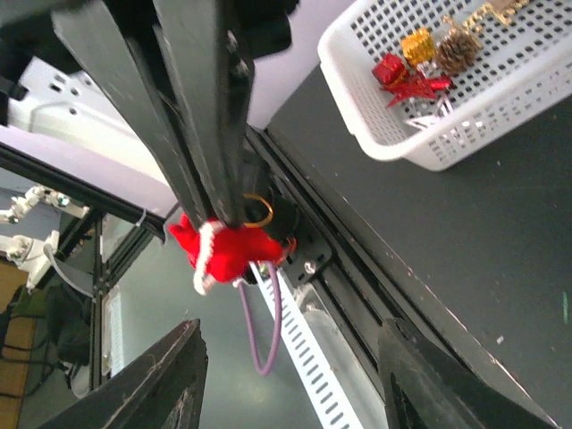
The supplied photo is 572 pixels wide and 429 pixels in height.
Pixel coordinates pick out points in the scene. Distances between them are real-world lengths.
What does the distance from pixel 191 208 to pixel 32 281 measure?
1.349 meters

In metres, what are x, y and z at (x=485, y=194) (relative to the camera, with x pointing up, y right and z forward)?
(0.021, 0.201, 0.343)

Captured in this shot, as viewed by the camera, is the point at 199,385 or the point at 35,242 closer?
the point at 199,385

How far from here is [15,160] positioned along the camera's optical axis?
578mm

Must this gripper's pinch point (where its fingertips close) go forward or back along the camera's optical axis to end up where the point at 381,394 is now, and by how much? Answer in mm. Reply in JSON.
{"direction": "forward", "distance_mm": 230}

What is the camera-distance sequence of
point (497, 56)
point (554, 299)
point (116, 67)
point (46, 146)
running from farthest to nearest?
point (46, 146) > point (497, 56) > point (554, 299) > point (116, 67)

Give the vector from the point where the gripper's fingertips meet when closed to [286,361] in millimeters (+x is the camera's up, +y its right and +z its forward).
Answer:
(-139, 2, 318)

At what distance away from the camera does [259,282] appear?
494 mm

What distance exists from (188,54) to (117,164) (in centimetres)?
63.6

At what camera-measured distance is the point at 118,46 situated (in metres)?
0.100

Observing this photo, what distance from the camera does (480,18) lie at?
0.426 m

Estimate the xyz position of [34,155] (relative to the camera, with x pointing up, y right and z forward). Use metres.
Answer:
(0.106, -0.432, 0.603)

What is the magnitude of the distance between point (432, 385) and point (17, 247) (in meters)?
1.404

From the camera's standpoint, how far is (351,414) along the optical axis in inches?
13.20

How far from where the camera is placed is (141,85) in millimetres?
103

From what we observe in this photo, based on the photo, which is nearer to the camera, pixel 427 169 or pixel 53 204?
pixel 427 169

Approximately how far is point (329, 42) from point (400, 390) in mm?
462

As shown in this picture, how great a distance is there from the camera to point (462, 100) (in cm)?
39.7

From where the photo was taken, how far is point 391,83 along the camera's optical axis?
1.506ft

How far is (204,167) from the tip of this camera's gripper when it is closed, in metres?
0.058

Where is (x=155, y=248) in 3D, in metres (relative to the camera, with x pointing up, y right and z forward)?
(-0.071, -0.278, 0.761)

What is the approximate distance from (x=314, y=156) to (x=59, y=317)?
1088 millimetres

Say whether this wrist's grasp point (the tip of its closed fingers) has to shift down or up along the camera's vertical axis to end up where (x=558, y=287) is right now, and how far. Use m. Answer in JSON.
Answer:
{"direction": "down", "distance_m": 0.024}

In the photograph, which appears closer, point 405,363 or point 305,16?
point 405,363

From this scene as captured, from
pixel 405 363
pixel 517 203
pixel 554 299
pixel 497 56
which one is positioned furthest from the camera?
pixel 497 56

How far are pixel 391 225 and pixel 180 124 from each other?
0.330m

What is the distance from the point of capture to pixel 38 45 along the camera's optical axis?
0.114 meters
